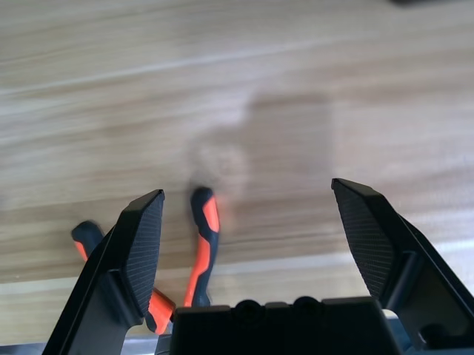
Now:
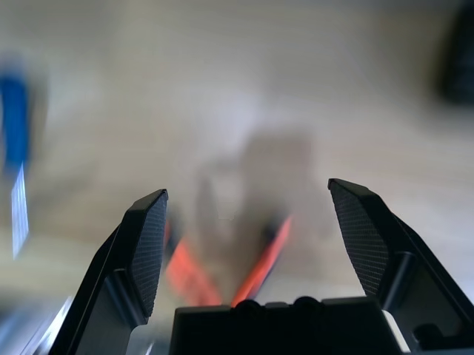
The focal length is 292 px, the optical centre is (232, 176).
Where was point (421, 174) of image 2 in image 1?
[400, 76]
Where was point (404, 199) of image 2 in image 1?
[388, 113]
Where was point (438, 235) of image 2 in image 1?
[439, 146]
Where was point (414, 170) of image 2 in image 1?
[391, 74]
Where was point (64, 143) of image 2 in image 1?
out of view
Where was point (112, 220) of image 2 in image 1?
[63, 226]
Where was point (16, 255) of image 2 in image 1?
out of view
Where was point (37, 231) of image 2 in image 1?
out of view
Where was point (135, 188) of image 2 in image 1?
[75, 185]
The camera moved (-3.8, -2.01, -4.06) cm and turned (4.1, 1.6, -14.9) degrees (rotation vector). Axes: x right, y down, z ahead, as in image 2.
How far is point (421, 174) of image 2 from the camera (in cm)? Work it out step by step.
In image 1: (400, 76)
Lens distortion: small
Without the rotation = (400, 76) rotated by (-4.1, -1.6, 14.9) degrees = (403, 144)
Parallax in y = 144 - 174 = -30 px
Pixels from centre = 144 - 176 = -32 px
Depth = (focal length * move down - pixels from centre * move ahead) / parallax = (292 * (-2.01) - (-32) * (-4.06)) / (-30) = (-586.92 - 129.92) / (-30) = -716.84 / (-30) = 23.9 cm
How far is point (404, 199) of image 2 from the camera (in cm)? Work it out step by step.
In image 1: (388, 113)
Lens distortion: small
Without the rotation = (388, 113) rotated by (-4.1, -1.6, 14.9) degrees = (385, 175)
Parallax in y = 175 - 199 = -24 px
Pixels from centre = 175 - 176 = -1 px
Depth = (focal length * move down - pixels from centre * move ahead) / parallax = (292 * (-2.01) - (-1) * (-4.06)) / (-24) = (-586.92 - 4.06) / (-24) = -590.98 / (-24) = 24.6 cm
